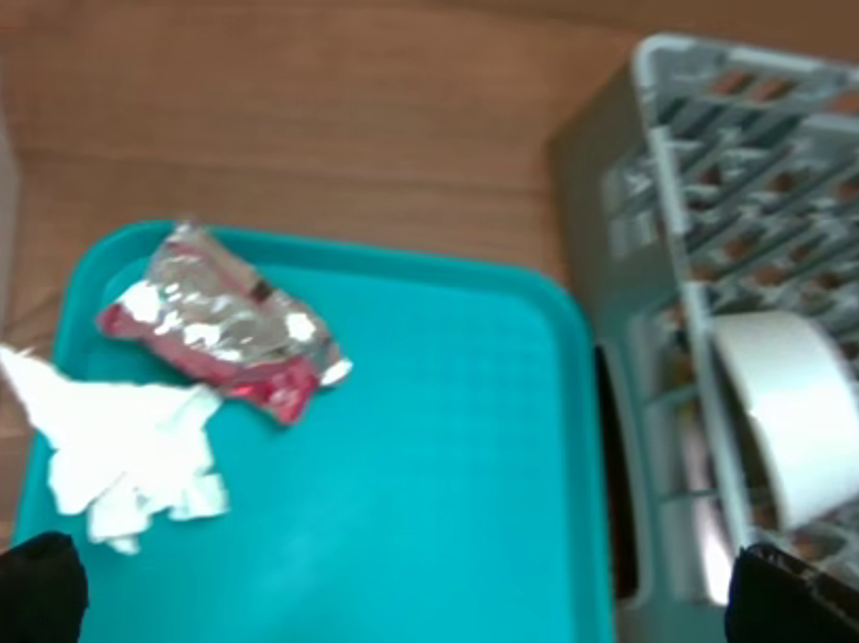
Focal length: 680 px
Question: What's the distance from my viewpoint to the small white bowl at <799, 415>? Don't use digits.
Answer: three hundred six millimetres

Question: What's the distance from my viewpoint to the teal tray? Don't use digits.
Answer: three hundred sixty-one millimetres

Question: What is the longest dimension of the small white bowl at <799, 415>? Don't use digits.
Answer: ninety-seven millimetres

